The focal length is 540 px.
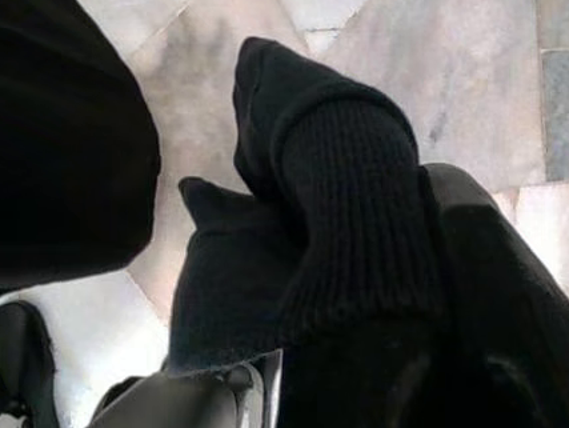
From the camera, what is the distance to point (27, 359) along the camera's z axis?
25.94 inches

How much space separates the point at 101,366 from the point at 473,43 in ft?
1.997

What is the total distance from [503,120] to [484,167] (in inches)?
2.54

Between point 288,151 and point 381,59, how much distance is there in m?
0.627

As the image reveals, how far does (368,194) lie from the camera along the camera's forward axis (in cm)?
6.4

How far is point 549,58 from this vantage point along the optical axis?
2.147ft

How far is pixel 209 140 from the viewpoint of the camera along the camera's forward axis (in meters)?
0.678

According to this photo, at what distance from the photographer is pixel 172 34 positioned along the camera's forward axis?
0.681 metres

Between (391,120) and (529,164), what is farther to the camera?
(529,164)

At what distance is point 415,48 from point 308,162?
25.39 inches

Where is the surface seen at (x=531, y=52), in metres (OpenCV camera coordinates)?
(0.315, -0.205, 0.656)

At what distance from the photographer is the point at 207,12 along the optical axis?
2.226 ft

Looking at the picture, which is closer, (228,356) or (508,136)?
(228,356)

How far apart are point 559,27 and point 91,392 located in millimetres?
738

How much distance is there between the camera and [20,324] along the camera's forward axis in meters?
0.665

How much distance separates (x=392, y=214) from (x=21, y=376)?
0.701 metres

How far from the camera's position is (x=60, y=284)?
2.237 feet

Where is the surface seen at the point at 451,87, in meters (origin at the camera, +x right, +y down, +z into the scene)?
(0.211, -0.160, 0.659)

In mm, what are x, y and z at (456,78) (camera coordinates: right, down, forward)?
(218, -172, 659)

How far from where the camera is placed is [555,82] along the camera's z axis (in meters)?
0.654

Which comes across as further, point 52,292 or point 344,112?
point 52,292
